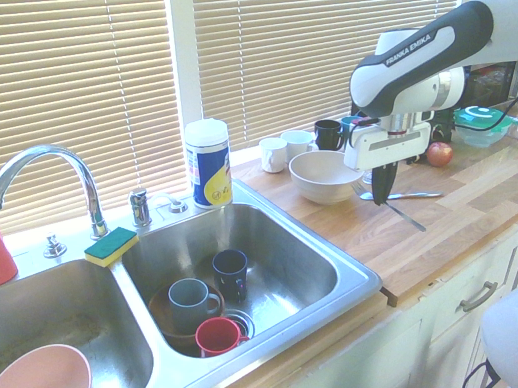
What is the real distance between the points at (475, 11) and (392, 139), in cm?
35.1
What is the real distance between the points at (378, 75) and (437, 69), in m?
0.10
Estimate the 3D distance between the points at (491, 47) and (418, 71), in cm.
8.9
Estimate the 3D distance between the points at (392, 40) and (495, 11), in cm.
25.6
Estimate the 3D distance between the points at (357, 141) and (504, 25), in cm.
33.4
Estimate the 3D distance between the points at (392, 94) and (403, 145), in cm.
24.5
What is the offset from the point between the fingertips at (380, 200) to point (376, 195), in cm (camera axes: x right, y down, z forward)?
-1.1, -1.1, -0.7
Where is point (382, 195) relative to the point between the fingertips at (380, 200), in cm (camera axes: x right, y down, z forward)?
-0.4, -1.3, -2.0
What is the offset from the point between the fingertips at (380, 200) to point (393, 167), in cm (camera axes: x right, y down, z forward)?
1.4, -7.2, -3.3
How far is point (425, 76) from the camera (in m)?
0.53
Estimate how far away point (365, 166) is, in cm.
76.5
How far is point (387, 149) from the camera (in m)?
0.78
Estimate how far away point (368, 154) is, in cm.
75.8
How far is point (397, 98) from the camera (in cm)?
60.3
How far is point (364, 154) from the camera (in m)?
0.75
